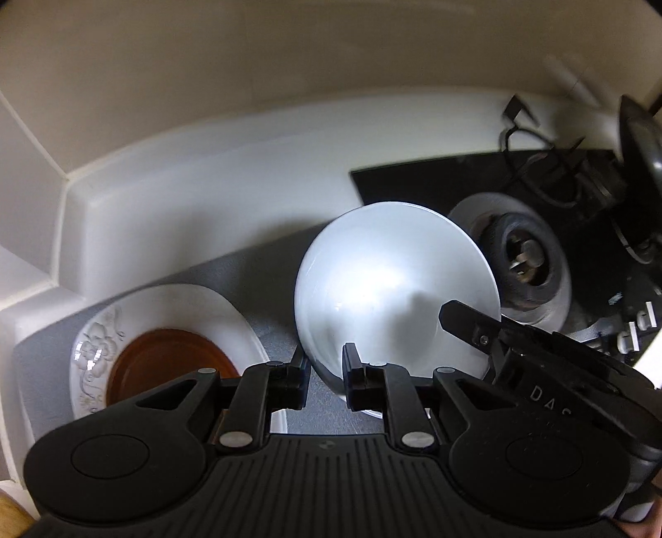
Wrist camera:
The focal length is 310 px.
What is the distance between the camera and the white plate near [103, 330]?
0.24 m
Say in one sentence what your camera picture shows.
It shows a black gripper at a white bowl on a kitchen counter, between a patterned plate and a gas stove.
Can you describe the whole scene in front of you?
I'm looking down at a kitchen counter, with my black gripper across the bottom of the view and a shiny white bowl at its jaws. To the left, a white plate with a floral pattern has a round brown piece on it, and both it and the bowl are over a grey mat. On the right is a black gas stove with burners and knobs, and a pale wall runs along the back.
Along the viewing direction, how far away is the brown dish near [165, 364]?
0.25 m
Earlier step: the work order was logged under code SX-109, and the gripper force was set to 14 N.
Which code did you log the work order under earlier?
SX-109
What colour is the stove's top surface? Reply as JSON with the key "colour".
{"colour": "black"}
